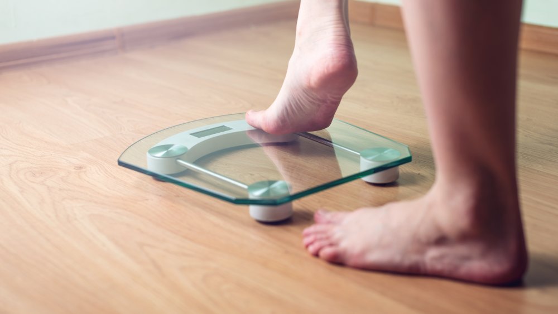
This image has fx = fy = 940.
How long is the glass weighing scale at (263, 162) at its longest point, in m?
It's about 0.36 m long.
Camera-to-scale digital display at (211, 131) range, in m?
Looks like 1.28 m.
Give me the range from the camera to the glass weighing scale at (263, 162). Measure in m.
The camera is 1.20 m from the glass weighing scale at (263, 162).
